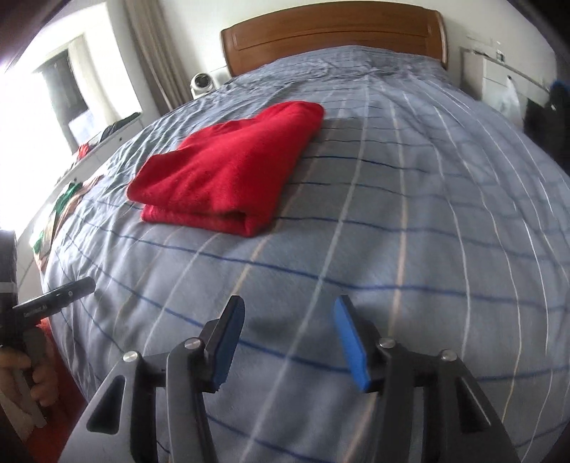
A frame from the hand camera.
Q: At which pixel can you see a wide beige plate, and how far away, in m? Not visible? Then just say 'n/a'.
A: n/a
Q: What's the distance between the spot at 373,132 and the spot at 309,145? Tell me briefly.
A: The distance of the spot at 373,132 from the spot at 309,145 is about 0.095 metres.
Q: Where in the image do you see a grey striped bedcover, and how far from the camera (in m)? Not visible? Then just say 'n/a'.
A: 392,221, 0.151 metres
